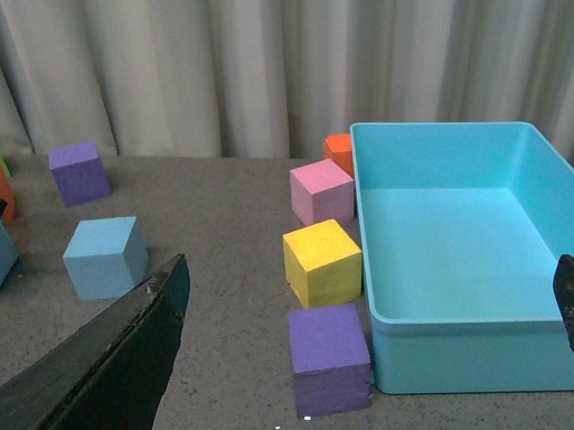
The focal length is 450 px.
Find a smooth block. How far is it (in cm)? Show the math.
Position in the image: (105, 256)
Endpoints: (64, 262), (147, 255)
Size in pixels = √((147 − 64)² + (262 − 255)²) = 83 px
Real size ≈ 8.3 cm
Distance from the camera = focal length × real size ÷ size in pixels = 450 × 8.3 ÷ 83 = 45.0 cm
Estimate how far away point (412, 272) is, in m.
0.490
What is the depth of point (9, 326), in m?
0.434
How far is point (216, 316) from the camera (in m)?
0.441
